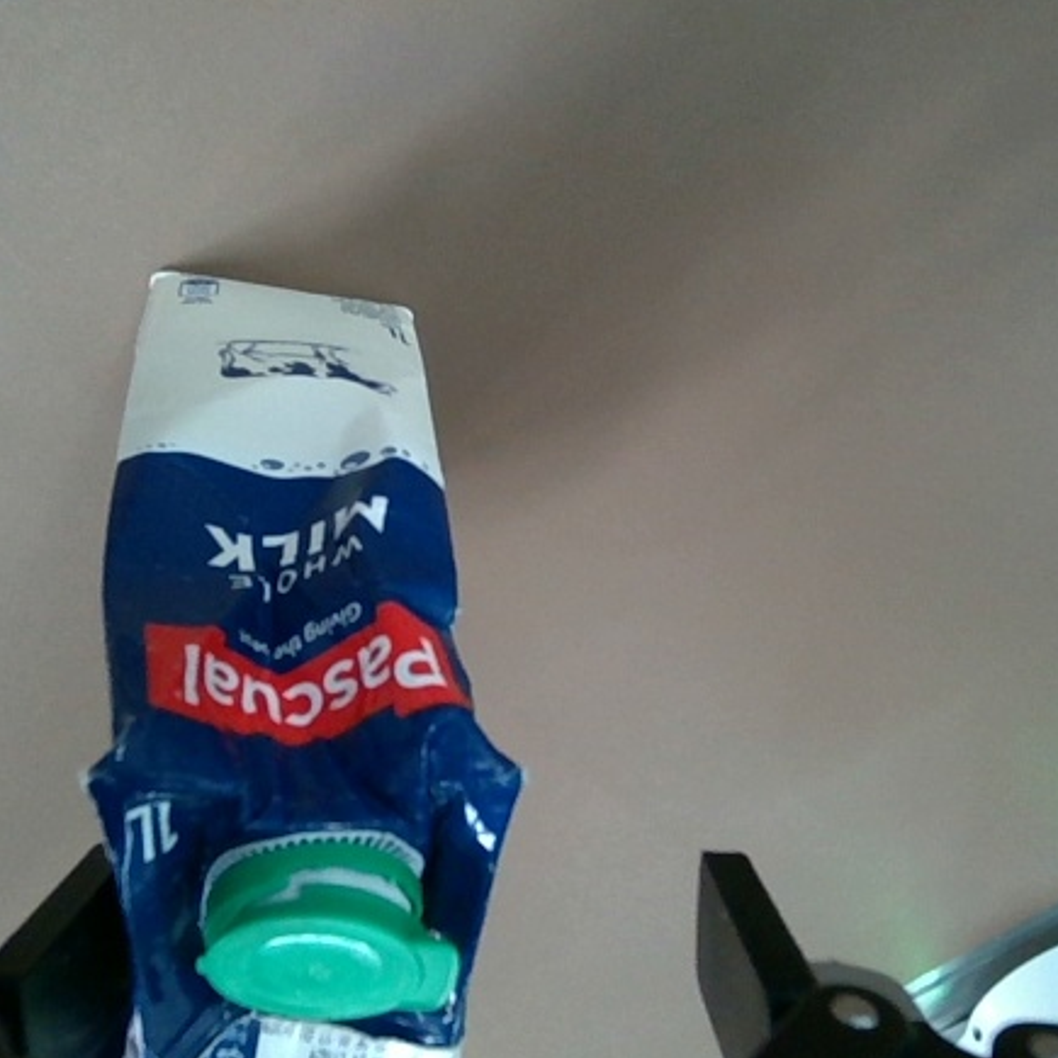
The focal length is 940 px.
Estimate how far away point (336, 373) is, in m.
0.21
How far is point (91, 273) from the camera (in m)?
0.26
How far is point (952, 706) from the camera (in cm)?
41.6
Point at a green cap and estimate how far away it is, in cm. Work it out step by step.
Position in the image: (310, 923)
Opposite edges: (203, 927), (424, 927)
Apparent size = 424 - 203 = 221 px
Actual size ≈ 2.9 cm
Depth = focal length × actual size / apparent size = 940 × 2.9 / 221 = 12.3 cm
